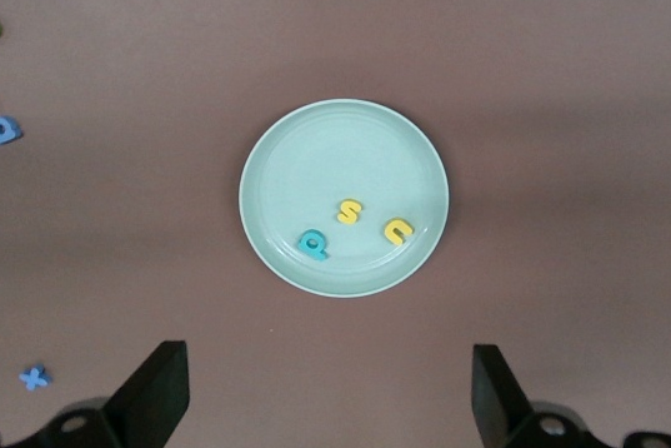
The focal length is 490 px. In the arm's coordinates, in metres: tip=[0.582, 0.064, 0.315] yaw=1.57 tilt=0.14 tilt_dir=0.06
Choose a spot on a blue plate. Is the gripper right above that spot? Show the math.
Blue plate: at (336, 150)
Where the gripper would land: (349, 156)
Error right in the image: about -0.012 m
Error up in the image: about 0.006 m
Image right, in the arm's axes = (cos(yaw), sin(yaw)) = (cos(1.57), sin(1.57)) = (0.001, 1.000)
Image up, in the arm's axes = (-sin(yaw), cos(yaw)) = (-1.000, 0.001)
Move = error right * image right + error up * image up = -0.012 * (0.001, 1.000) + 0.006 * (-1.000, 0.001) = (-0.006, -0.012) m
Target = tip + move = (0.582, 0.064) + (-0.006, -0.012) = (0.576, 0.052) m
Distance to move = sqrt((-0.006)^2 + (-0.012)^2) = 0.013 m
Lined up (within 0.02 m)? 0.013 < 0.02, so yes
